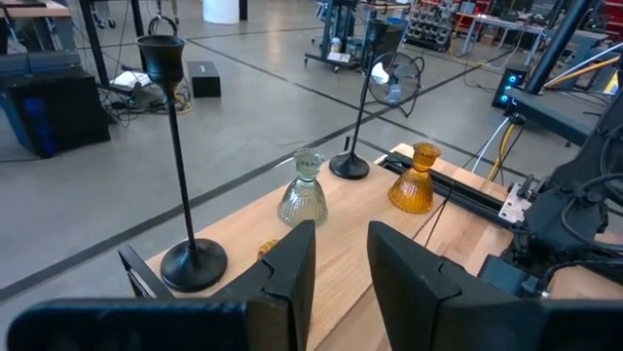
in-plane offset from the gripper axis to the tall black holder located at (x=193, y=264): 135 millimeters left, then 137 millimeters down.
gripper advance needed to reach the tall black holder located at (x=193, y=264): 175 millimeters.
